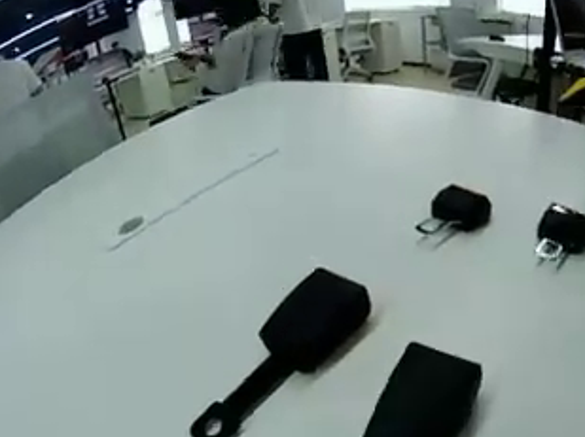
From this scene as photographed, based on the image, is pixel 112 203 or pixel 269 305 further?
pixel 112 203

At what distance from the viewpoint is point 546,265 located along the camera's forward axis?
31.8 cm

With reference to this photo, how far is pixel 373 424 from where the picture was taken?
7.80 inches

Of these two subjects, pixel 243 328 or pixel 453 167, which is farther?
pixel 453 167

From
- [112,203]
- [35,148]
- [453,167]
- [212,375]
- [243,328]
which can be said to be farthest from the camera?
[35,148]

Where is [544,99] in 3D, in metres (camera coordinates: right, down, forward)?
(0.603, -0.340, 0.841)

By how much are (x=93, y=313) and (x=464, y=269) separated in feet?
1.284

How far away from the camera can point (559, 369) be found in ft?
0.716

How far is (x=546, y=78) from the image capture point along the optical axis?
0.819 m

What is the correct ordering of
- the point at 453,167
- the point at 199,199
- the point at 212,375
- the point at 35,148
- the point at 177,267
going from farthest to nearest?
the point at 35,148 > the point at 199,199 > the point at 453,167 > the point at 177,267 > the point at 212,375

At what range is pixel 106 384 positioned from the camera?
0.303m

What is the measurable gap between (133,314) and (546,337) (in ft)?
1.251

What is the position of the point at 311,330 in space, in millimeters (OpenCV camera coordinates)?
(13, 78, 274)

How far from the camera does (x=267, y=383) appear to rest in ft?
0.865

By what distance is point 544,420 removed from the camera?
0.620 feet

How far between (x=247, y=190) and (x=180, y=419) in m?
0.382

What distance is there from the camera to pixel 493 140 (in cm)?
62.0

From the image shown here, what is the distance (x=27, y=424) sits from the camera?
0.280 m

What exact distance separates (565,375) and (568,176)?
37.3 cm

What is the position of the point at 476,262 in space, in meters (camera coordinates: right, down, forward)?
(0.169, 0.036, 0.343)

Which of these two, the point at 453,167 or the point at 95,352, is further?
the point at 453,167

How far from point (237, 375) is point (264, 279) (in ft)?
0.384
